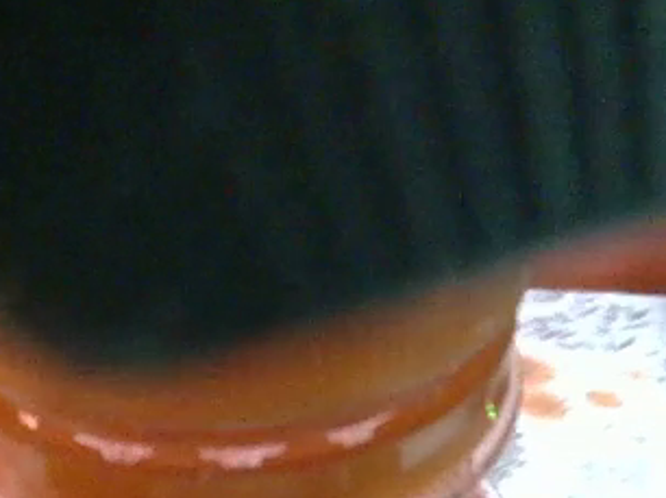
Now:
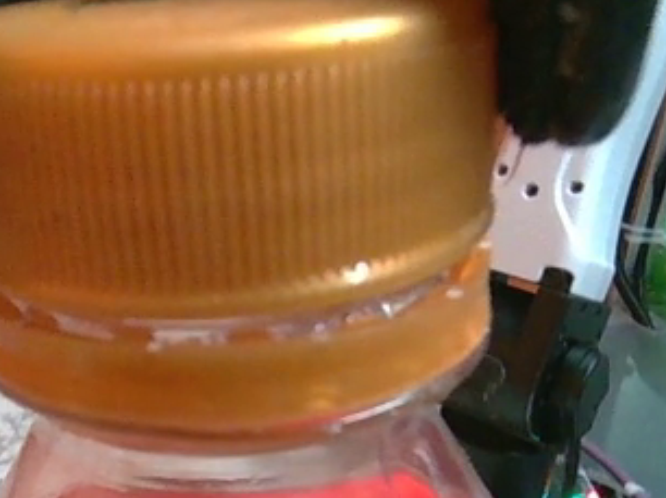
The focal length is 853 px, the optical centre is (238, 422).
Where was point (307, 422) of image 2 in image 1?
moved
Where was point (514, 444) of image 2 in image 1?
out of view
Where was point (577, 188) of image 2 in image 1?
out of view
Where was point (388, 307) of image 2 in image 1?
moved
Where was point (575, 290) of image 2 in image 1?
out of view
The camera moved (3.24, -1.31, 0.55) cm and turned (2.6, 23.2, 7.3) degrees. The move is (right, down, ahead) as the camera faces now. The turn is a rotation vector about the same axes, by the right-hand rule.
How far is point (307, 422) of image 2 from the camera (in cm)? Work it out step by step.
Same point in image 1: it moved, so can't triangulate
Depth ≈ 6.2 cm
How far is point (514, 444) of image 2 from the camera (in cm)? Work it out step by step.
Same point in image 1: out of view, so can't triangulate
Depth ≈ 40.2 cm
